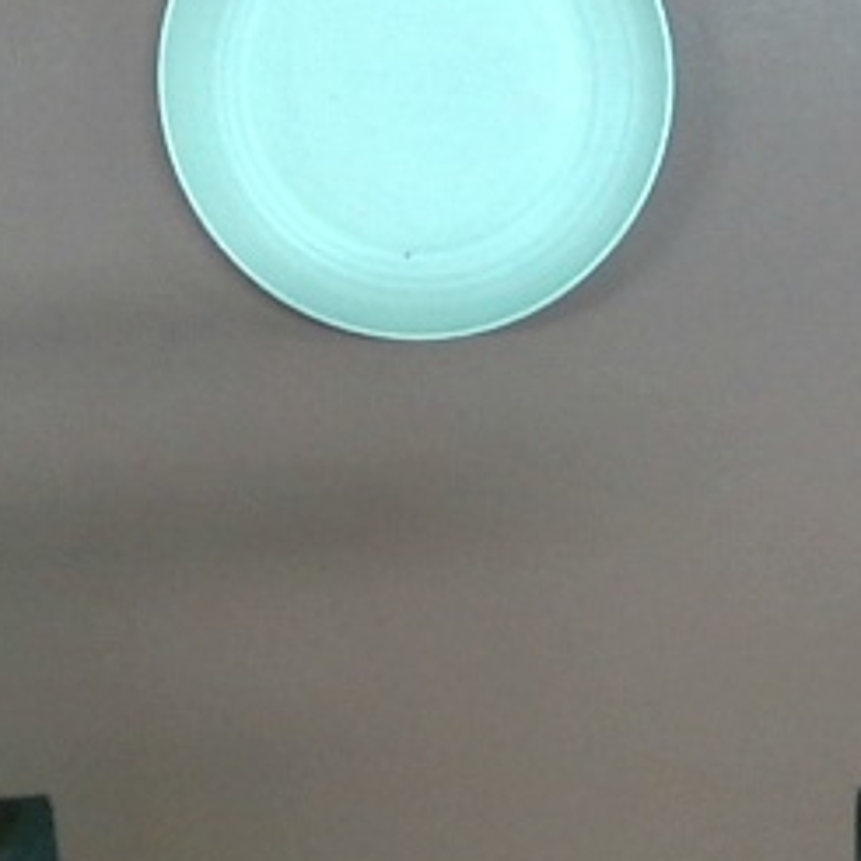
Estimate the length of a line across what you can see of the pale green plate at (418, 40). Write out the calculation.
Real size ≈ 22.4 cm
Edges: (162, 78), (670, 78)
Size in the image = 670 - 162 = 508 px
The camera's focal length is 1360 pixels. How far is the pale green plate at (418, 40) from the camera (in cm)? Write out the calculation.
Depth = focal length × real size / size in the image = 1360 × 22.4 / 508 = 60.0 cm
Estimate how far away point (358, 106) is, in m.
0.609
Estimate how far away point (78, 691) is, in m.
0.659
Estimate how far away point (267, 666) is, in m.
0.656
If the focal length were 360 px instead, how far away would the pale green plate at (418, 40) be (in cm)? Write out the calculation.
Depth = focal length × real size / size in the image = 360 × 22.4 / 508 = 15.9 cm
